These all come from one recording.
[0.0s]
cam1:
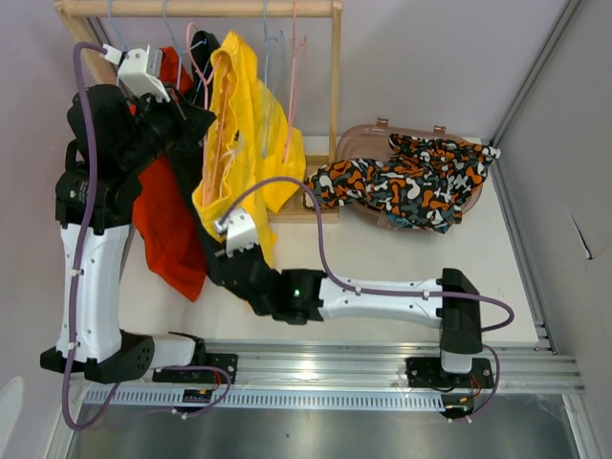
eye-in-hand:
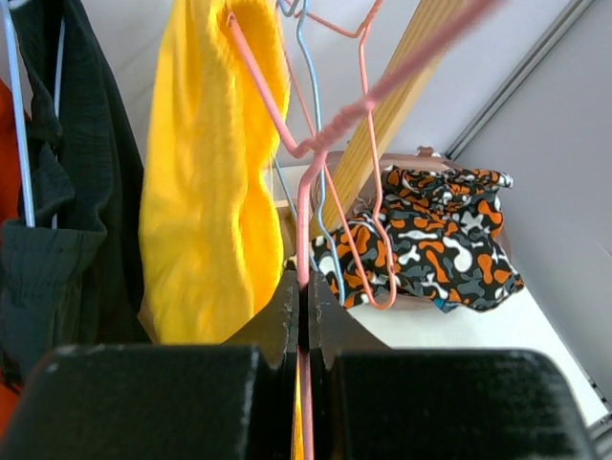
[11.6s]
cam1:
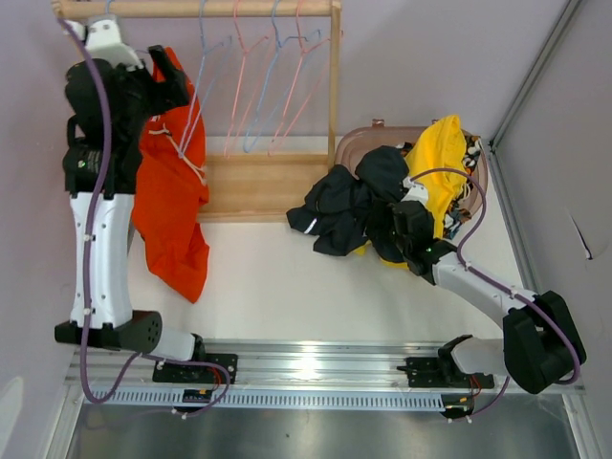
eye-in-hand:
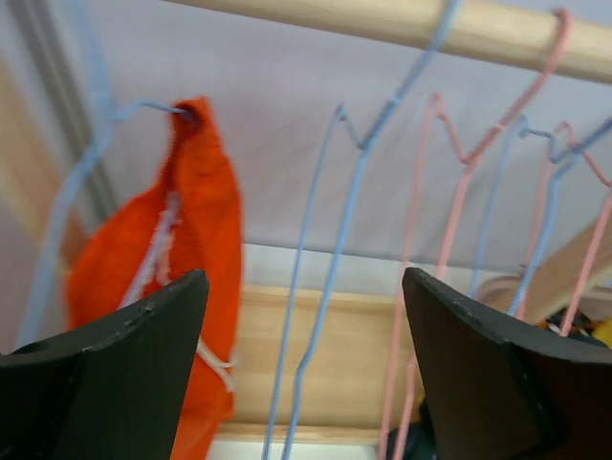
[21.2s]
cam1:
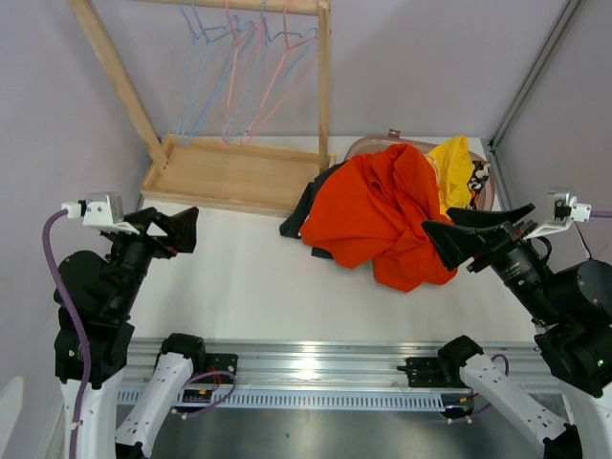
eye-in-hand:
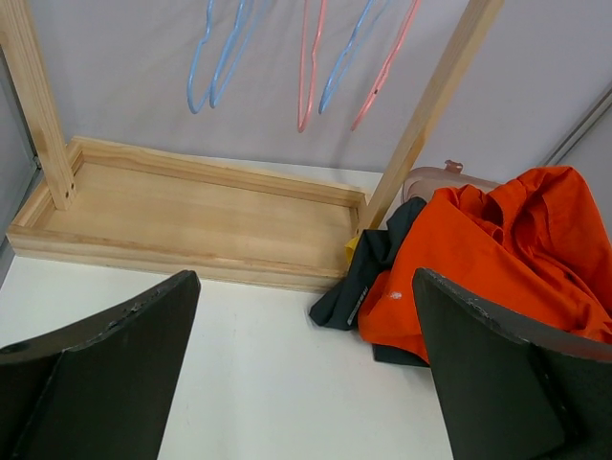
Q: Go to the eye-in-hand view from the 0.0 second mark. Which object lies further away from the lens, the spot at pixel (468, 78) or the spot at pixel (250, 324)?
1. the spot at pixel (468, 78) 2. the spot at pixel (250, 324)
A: 1
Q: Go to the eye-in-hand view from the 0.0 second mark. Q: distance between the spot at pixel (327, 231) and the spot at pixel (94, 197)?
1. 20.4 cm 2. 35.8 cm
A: 2
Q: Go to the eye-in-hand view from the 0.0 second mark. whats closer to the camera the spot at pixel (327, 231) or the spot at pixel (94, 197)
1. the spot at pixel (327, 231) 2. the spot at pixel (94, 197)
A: 2
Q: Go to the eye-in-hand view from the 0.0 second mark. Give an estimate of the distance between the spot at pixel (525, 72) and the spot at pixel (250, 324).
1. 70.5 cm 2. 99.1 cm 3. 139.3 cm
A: 2
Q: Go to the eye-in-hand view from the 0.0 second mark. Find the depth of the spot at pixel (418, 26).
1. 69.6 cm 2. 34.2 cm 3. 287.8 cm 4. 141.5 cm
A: 2
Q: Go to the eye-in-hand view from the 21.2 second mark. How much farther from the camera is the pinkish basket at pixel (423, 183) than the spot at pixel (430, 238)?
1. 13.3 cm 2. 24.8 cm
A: 2
